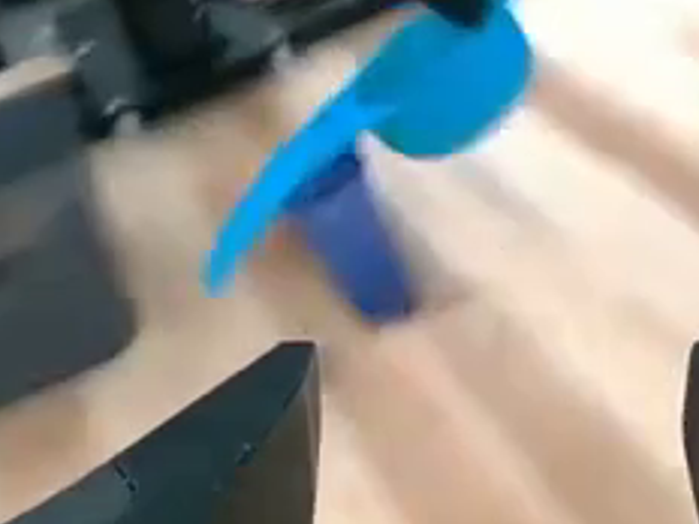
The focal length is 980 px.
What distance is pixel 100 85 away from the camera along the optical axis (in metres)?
0.65

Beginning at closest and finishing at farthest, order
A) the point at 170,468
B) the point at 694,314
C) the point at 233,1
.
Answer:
the point at 170,468
the point at 694,314
the point at 233,1

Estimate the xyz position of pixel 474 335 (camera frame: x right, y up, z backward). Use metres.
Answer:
(0.054, -0.031, -0.408)

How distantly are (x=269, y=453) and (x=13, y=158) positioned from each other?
1.629 ft

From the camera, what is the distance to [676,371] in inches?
14.22

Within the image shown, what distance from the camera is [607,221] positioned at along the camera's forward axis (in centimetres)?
44.1

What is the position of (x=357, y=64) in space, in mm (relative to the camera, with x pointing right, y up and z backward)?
(6, 128, -629)

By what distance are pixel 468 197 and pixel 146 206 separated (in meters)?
0.19

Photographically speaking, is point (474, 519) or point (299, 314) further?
point (299, 314)

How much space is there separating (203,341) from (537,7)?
32.0cm

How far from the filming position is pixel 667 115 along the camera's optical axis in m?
0.49

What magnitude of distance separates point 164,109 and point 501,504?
1.286 ft

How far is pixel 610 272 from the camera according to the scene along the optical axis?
16.30 inches

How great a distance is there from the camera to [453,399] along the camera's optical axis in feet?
1.26

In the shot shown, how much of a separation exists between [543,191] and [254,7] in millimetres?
298

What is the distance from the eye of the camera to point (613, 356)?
0.38 metres

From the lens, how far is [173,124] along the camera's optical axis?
63.0cm

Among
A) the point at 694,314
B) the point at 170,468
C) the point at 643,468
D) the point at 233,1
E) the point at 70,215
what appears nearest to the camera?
the point at 170,468

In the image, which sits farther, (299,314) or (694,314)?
(299,314)

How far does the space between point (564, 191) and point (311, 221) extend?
0.12 metres

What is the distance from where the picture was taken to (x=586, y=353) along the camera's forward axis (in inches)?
15.02

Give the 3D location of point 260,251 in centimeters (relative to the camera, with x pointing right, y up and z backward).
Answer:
(-4.4, 0.6, -49.8)
